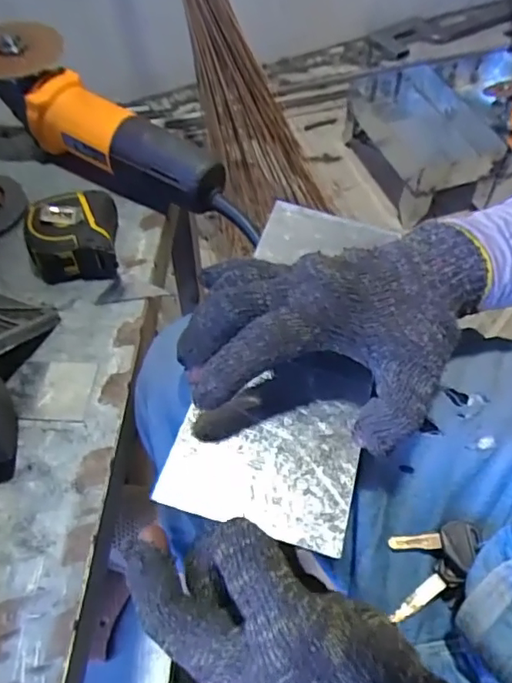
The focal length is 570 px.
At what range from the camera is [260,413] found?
328 millimetres

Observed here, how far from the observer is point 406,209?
1.286 m

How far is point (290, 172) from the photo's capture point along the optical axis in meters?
1.288

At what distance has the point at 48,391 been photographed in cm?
43.8

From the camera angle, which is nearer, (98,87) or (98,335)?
(98,335)

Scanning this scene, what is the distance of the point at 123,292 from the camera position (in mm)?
497

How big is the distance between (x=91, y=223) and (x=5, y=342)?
0.138 meters

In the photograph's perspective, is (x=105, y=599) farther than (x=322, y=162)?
No

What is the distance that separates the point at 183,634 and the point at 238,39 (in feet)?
3.806

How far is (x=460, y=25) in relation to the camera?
190.9cm

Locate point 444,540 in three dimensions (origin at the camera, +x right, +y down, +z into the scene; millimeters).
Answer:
(118, 124, 348)

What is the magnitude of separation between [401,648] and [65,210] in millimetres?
429

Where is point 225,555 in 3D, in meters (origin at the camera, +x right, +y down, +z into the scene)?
(-0.015, 0.104, 0.271)

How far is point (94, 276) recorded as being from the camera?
503mm

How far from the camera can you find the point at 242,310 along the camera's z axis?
1.027 ft

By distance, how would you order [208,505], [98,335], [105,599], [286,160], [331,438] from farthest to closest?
[286,160], [105,599], [98,335], [331,438], [208,505]

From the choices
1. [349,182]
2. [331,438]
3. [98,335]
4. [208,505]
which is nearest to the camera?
[208,505]

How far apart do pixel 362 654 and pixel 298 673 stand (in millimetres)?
29

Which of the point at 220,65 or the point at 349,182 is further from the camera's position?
the point at 349,182

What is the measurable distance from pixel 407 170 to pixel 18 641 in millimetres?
1446

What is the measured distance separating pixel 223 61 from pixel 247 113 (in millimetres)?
116

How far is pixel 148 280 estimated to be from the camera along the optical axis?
50.7 centimetres

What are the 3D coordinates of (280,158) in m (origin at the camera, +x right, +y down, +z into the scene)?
(0.055, -0.408, 1.295)
